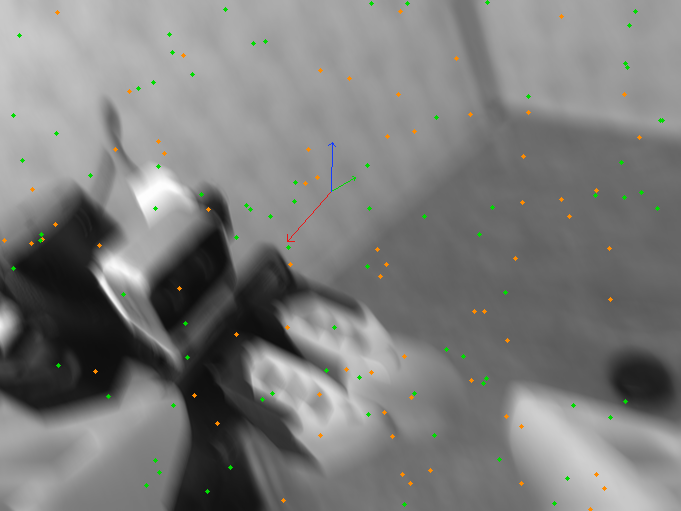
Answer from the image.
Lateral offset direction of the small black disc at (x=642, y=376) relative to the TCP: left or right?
right

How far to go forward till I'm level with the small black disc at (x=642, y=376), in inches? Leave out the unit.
8.8

